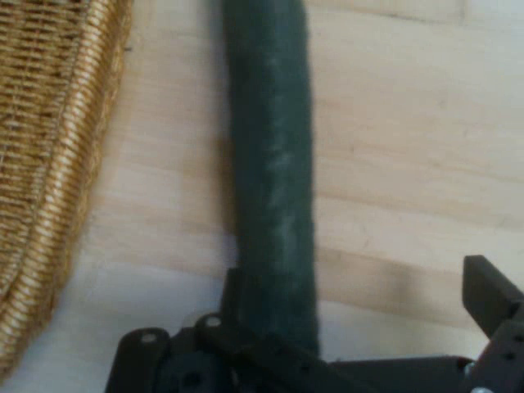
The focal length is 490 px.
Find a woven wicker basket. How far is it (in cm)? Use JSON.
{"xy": [60, 45], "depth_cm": 25.0}
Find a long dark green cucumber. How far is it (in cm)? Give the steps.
Position in the image: (266, 34)
Endpoints: (234, 177), (311, 174)
Apparent span = √((311 - 234)² + (177 - 174)²) = 77 px
True span ≈ 3.7 cm
Depth = focal length · true span / apparent span = 490 · 3.7 / 77 = 23.5 cm
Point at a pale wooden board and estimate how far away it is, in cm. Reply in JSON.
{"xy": [419, 98], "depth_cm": 24.8}
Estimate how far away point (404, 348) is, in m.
0.233
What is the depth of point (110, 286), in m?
0.243
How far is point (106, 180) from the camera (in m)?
0.250
